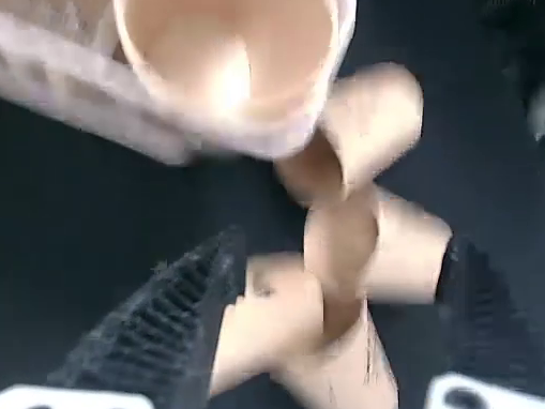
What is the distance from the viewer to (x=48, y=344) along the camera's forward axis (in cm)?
30.9

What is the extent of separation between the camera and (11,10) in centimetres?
27.4

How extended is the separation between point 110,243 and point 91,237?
0.041 feet

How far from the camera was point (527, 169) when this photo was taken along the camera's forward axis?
0.509 metres

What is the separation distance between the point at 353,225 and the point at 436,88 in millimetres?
196

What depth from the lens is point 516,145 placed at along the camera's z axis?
1.638 ft

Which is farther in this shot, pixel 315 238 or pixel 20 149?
pixel 315 238

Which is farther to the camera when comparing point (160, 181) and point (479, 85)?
point (479, 85)

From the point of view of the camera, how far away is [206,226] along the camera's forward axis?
351 mm

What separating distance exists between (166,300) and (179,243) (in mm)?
237

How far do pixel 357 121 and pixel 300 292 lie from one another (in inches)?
4.71

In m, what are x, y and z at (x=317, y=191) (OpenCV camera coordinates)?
(0.031, -0.009, 0.339)

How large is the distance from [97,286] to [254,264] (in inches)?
4.22

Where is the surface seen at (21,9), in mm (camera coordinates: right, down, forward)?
(-144, -112, 277)

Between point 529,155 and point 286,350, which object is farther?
point 529,155

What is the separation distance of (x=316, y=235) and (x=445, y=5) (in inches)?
10.37

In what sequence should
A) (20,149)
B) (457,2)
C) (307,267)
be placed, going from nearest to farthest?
1. (20,149)
2. (307,267)
3. (457,2)

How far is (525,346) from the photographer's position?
92 millimetres

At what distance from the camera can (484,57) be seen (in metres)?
0.471

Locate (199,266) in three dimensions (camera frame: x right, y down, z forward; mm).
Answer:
(-18, 15, 122)

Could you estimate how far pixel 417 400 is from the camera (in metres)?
0.463

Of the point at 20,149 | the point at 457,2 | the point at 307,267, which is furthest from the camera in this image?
the point at 457,2

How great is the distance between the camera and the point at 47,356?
30.9 centimetres
